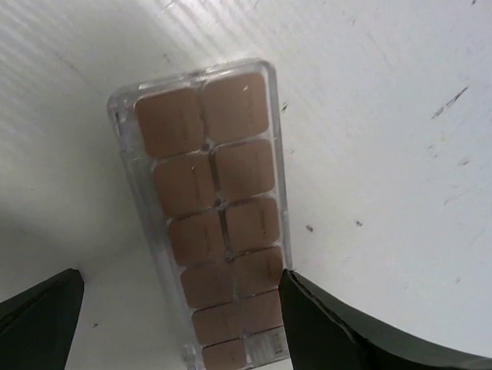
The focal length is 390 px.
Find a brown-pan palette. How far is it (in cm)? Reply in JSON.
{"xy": [199, 133], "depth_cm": 12.0}
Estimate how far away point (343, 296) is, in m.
0.181
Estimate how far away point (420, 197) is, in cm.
16.0
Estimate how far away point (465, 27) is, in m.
0.129
